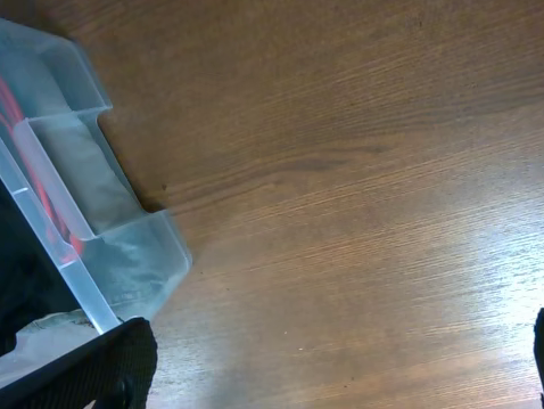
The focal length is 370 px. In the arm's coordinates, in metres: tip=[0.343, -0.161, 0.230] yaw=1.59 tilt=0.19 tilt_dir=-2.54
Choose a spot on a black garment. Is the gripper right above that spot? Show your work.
Black garment: pixel (19, 293)
Going straight down, the gripper lands at: (360, 169)
Offset right in the image ~ -0.286 m
Offset up in the image ~ -0.100 m
Image right, in the arm's axes = (cos(yaw), sin(yaw)) = (cos(1.59), sin(1.59)) = (-0.019, 1.000)
Image up, in the arm's axes = (-sin(yaw), cos(yaw)) = (-1.000, -0.019)
Move = offset right * image right + offset up * image up = -0.286 * (-0.019, 1.000) + (-0.100) * (-1.000, -0.019) = (0.105, -0.284) m
New position = tip + move = (0.343, -0.161) + (0.105, -0.284) = (0.448, -0.445) m
Length of the move = sqrt(0.105**2 + (-0.284)**2) = 0.303 m
Lined up (within 0.02 m)? 0.303 >= 0.02, so no
